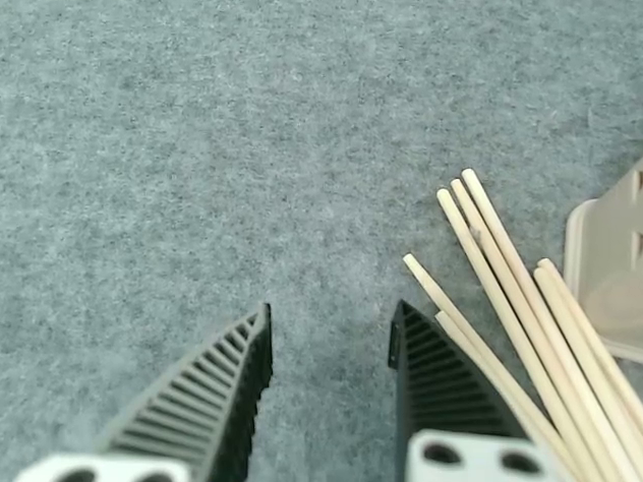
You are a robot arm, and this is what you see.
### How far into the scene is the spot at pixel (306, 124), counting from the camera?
23.1cm

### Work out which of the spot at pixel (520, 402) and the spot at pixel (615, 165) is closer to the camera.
the spot at pixel (520, 402)

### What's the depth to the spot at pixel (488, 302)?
19.6cm

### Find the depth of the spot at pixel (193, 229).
20.8cm

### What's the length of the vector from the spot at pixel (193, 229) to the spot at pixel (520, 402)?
15.1cm

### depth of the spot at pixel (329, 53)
25.6cm

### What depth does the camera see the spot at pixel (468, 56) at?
25.5cm

